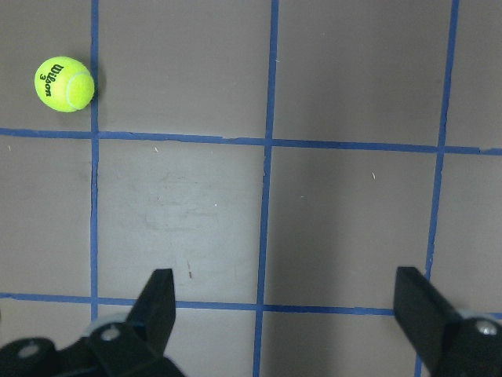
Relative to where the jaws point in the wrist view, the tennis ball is eleven centimetres up.
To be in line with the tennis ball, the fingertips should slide twenty-five centimetres left.
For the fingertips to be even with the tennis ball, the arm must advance thirty centimetres.
